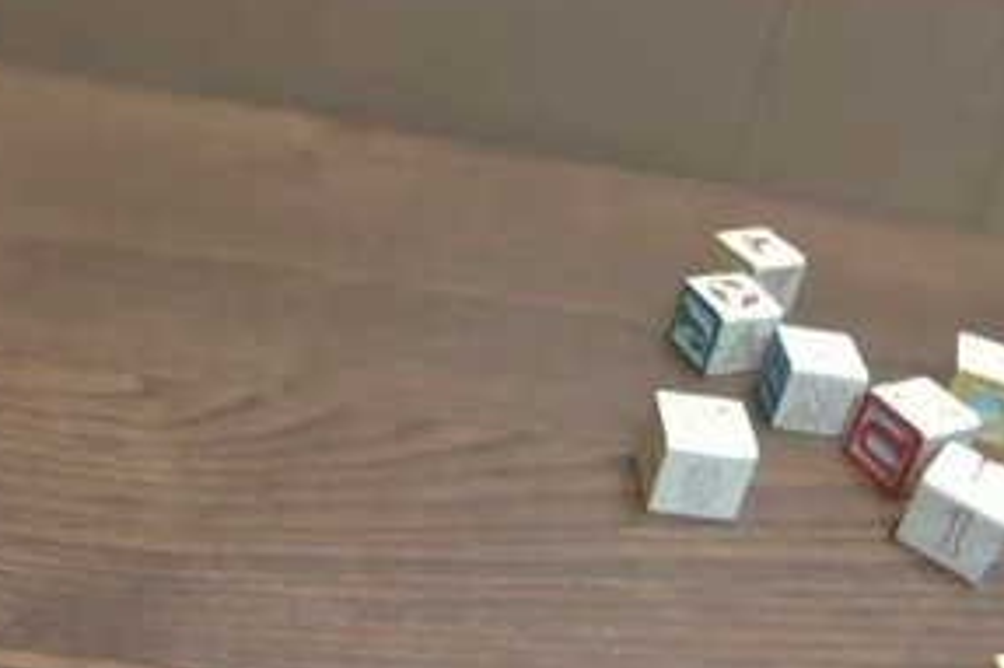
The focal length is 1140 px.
From the lens, the red-faced cube seen at <914, 414> is about 0.40 m away.
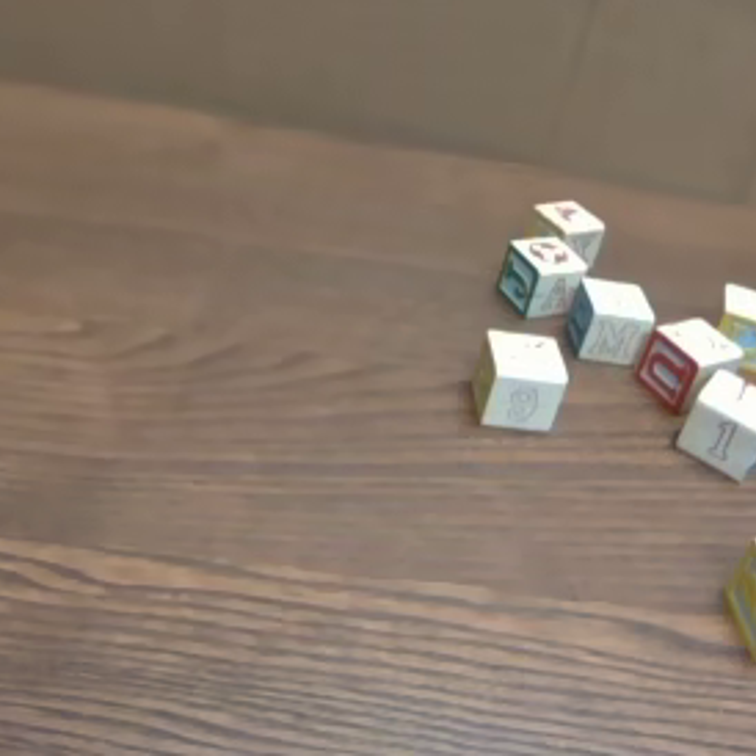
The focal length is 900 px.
From the lens, the animal cube seen at <520, 379> is about 0.36 m away.
